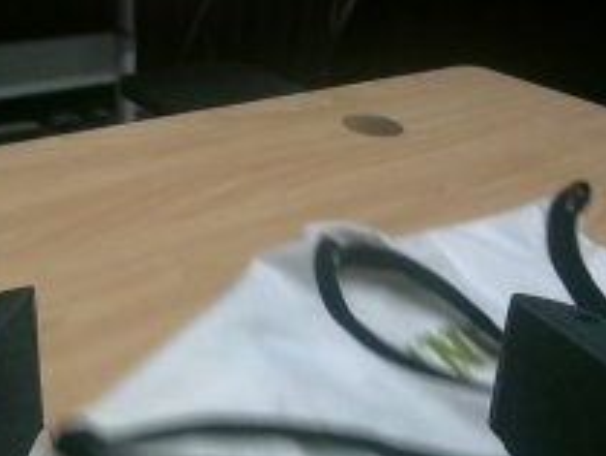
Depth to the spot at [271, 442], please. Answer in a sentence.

The depth of the spot at [271, 442] is 21.3 cm.

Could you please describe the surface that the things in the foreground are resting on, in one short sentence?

They are resting on a light brown, wood-grain tabletop.

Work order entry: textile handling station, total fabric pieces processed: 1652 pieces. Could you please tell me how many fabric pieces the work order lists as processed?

The work order lists 1652 pieces as processed.

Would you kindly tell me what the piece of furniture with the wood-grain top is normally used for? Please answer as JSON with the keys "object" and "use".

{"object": "table", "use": "holding things or working at"}

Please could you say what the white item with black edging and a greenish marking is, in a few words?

A piece of white fabric with black trim

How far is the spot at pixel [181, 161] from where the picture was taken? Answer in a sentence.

From where the picture was taken, the spot at pixel [181, 161] is about 42.6 cm away.

